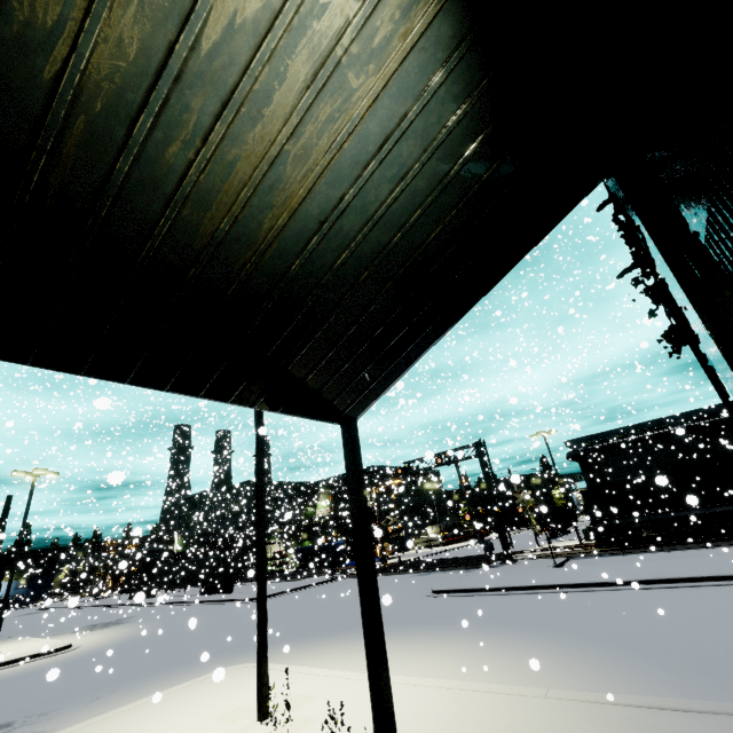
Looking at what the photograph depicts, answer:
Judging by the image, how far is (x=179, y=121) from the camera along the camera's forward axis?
3094mm

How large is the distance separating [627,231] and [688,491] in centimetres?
2951

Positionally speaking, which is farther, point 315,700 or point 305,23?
point 315,700

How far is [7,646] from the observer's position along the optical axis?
22578 millimetres

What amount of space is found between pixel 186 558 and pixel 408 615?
196 feet

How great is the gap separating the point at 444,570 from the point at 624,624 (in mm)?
21200

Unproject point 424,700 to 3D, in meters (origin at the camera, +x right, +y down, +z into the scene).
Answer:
(1.14, 6.56, 7.20)

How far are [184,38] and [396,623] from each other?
18.0 meters

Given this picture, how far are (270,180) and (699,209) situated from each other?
4.08 m

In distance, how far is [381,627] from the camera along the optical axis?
6.16 m

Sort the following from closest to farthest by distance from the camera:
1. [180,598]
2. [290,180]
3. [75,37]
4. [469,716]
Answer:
1. [75,37]
2. [290,180]
3. [469,716]
4. [180,598]

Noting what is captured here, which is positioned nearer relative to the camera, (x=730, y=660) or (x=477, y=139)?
(x=477, y=139)

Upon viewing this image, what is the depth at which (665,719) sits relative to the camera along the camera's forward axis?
17.9ft

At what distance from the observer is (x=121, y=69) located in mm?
2738

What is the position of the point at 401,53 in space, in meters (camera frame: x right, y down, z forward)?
(0.33, -2.93, 3.43)

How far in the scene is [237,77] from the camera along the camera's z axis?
3053mm

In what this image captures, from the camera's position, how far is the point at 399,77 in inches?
140

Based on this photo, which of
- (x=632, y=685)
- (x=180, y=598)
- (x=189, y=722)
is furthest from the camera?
(x=180, y=598)

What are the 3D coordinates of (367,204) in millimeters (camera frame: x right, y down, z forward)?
(7, -1931, 4367)

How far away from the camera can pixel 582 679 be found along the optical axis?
7.71 m

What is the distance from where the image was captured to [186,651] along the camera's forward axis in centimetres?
1563

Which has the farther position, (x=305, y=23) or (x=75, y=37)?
(x=305, y=23)

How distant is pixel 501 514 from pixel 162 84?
29821 millimetres
